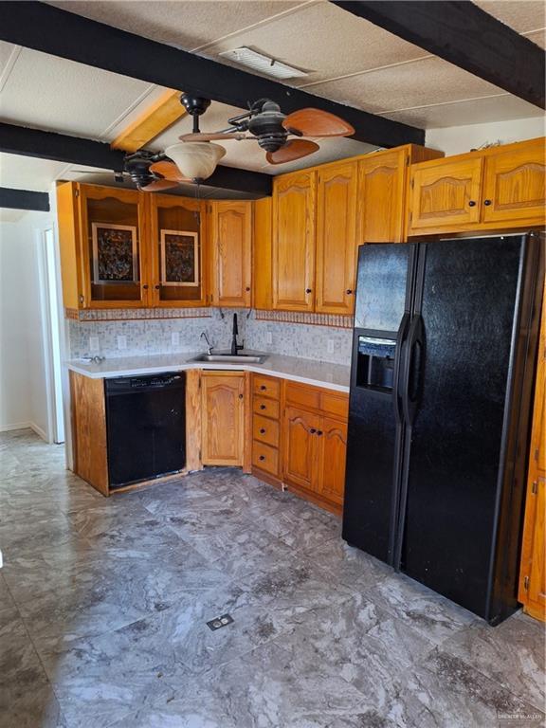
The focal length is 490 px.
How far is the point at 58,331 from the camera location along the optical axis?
15.0 feet

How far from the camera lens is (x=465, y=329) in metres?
2.26

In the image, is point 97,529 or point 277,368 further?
point 277,368

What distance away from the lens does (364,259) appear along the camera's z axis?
2652 mm

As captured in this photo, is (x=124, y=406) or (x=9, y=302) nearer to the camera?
(x=124, y=406)

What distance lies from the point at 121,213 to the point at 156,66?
202 centimetres

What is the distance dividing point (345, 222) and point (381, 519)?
191cm

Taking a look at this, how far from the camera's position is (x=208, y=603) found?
2453 mm

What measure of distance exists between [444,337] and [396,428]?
0.55 m

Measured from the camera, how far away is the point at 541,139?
225 centimetres

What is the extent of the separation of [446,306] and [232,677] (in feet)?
6.07

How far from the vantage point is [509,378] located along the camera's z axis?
2.14m

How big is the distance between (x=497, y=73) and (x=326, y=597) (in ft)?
7.83

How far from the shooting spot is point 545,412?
224 cm

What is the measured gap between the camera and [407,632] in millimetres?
2264

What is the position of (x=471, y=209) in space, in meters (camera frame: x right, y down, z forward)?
(1.03, -0.80, 2.55)

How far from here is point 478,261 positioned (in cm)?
220

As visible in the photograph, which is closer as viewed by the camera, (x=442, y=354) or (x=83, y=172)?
(x=442, y=354)

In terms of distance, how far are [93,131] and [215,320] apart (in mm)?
2132

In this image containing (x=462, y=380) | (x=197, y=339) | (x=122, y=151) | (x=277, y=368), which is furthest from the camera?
(x=197, y=339)

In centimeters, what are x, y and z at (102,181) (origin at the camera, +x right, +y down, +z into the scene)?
(-135, -144, 391)

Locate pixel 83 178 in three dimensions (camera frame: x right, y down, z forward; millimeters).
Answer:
(-1486, -1456, 3881)

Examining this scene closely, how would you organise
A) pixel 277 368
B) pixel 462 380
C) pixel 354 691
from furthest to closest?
1. pixel 277 368
2. pixel 462 380
3. pixel 354 691
